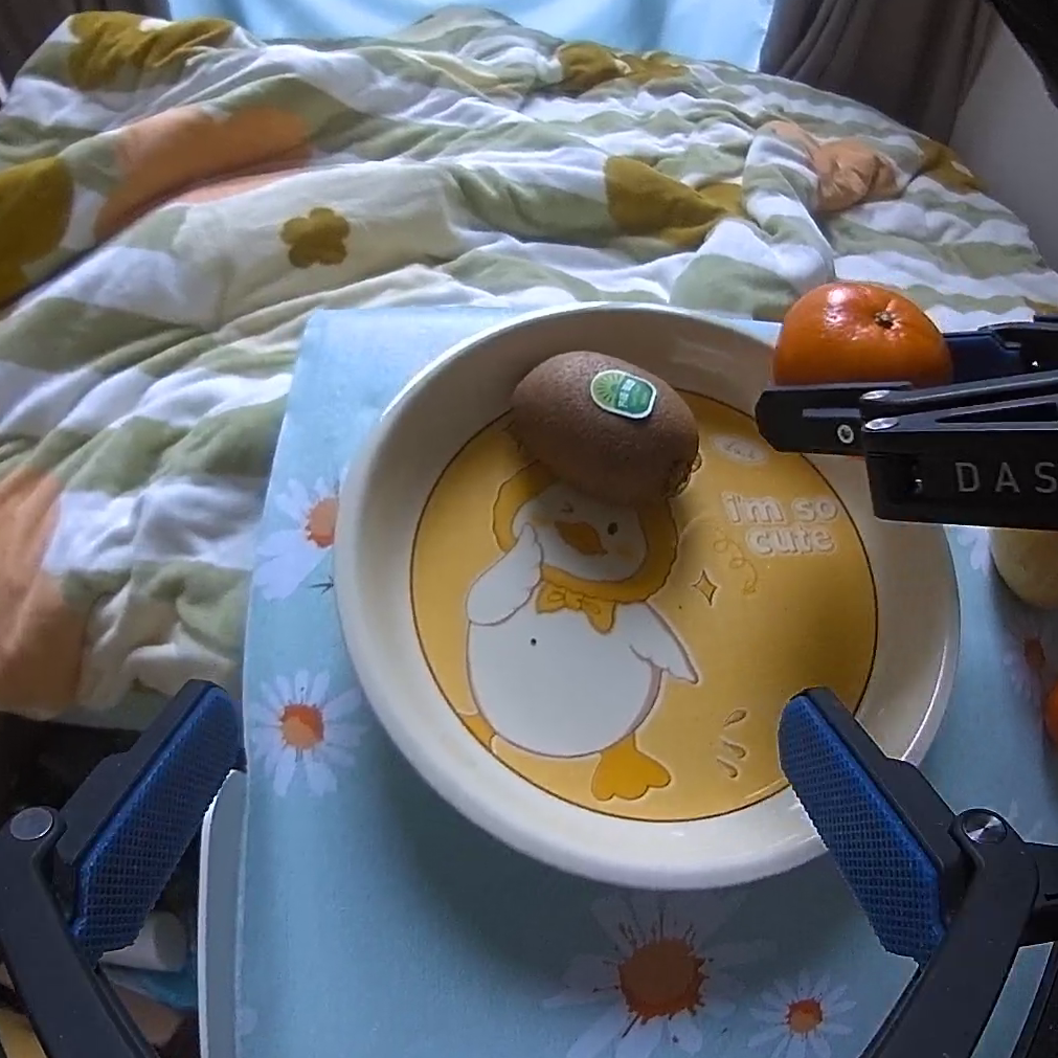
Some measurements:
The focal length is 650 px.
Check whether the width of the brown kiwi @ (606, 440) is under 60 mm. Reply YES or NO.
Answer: YES
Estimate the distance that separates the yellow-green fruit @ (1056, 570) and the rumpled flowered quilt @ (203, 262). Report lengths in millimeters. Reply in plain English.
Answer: The distance is about 656 mm.
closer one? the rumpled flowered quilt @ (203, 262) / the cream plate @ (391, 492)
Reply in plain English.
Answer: Closer: the cream plate
